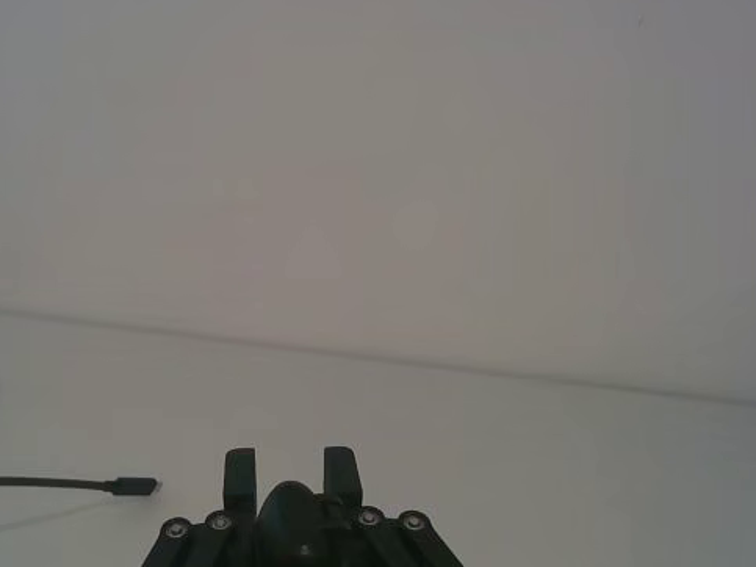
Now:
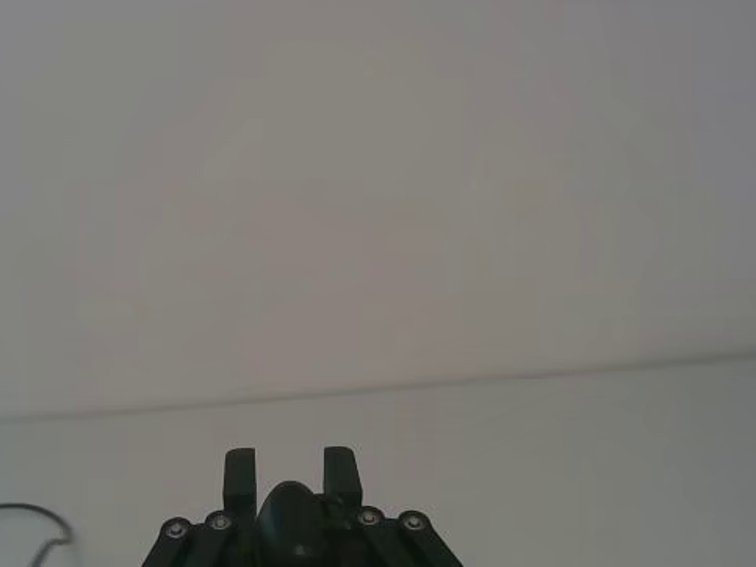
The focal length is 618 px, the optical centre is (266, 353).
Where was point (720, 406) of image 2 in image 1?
[623, 428]
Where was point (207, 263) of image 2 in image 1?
[167, 174]
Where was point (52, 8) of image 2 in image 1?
out of view
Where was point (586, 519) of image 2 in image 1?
[490, 501]
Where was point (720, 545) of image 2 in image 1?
[607, 545]
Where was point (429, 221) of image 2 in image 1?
[404, 188]
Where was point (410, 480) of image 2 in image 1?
[328, 434]
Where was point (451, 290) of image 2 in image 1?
[406, 264]
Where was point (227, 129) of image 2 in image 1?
[227, 34]
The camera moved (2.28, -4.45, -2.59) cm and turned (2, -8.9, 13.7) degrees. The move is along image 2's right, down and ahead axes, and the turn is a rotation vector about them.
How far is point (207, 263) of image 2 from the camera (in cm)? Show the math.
In image 1: (167, 174)
Lens distortion: small
Without the rotation = (167, 174) rotated by (-2, 8.9, -13.7) degrees = (228, 216)
Parallax in y = 216 - 263 = -47 px
Pixels from centre = 216 - 353 = -137 px
Depth = (focal length × move down - pixels from centre × move ahead) / parallax = (618 × (-4.45) - (-137) × (-2.59)) / (-47) = (-2750.1 - 354.83) / (-47) = -3104.93 / (-47) = 66.1 cm
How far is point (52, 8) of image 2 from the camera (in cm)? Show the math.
In image 1: out of view, so can't triangulate
Estimated depth ≈ 57.6 cm
